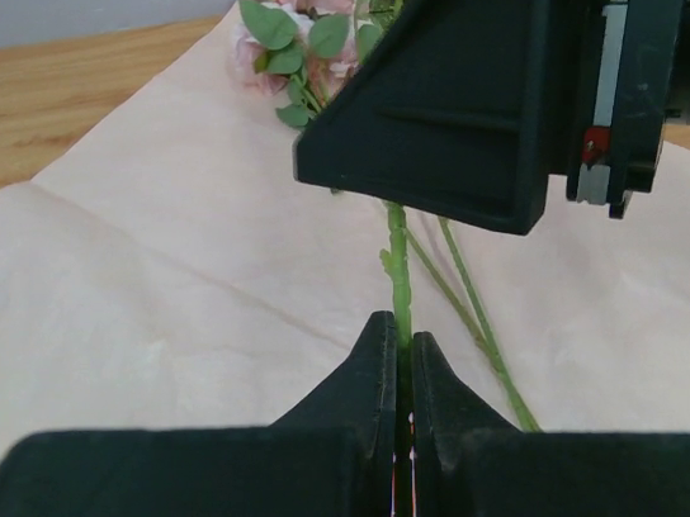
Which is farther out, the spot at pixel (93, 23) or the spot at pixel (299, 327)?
The spot at pixel (93, 23)

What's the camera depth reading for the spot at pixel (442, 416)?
About 0.083 m

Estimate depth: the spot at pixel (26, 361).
About 0.365 m

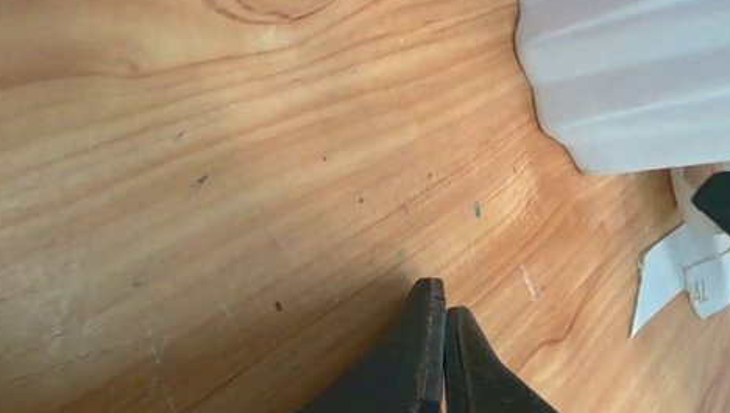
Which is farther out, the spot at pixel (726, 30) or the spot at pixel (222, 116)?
The spot at pixel (726, 30)

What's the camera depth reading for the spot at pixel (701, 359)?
About 0.260 m

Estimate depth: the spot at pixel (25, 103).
About 0.100 m

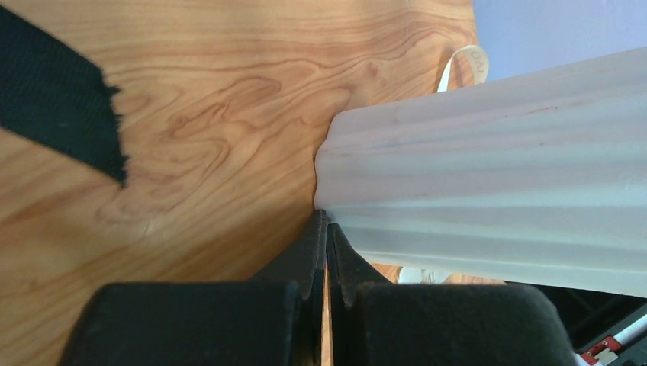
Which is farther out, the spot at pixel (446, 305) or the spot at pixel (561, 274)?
The spot at pixel (561, 274)

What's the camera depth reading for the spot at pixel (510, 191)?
About 0.100 m

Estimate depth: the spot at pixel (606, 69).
About 0.093 m

